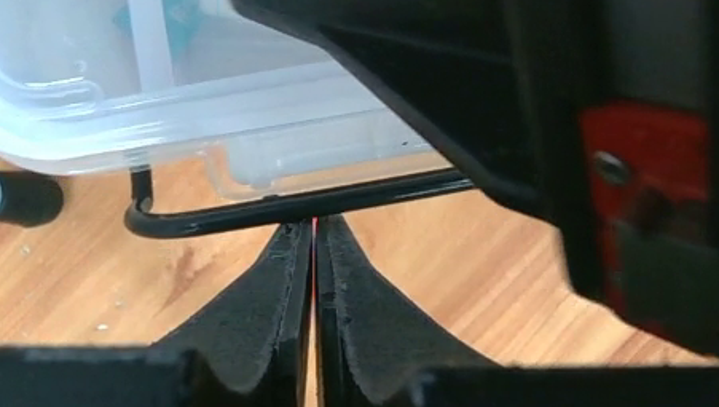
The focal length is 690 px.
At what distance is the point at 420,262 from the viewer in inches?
10.37

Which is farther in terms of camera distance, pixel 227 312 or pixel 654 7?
pixel 227 312

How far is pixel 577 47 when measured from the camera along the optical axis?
0.128ft

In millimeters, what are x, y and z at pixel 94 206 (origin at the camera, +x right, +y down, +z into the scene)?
(-99, 1, 252)

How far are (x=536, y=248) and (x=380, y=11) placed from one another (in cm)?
19.4

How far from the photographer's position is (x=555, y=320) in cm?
27.0

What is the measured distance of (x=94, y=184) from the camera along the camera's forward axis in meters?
0.252

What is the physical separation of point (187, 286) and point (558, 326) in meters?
0.141

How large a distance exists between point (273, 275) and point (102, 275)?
173 mm

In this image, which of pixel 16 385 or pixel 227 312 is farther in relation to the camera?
pixel 227 312

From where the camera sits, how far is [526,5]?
39mm

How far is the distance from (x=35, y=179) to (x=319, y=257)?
166 mm

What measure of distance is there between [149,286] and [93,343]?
0.030 meters

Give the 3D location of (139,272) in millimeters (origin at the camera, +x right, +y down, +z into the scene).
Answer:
(-82, 25, 255)

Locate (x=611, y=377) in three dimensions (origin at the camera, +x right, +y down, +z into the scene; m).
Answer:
(0.012, 0.008, 0.035)

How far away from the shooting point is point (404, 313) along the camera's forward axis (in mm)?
92

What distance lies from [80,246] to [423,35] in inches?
8.07

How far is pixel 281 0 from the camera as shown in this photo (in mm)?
102

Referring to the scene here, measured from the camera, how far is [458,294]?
0.265 m

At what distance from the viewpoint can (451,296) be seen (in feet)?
0.871
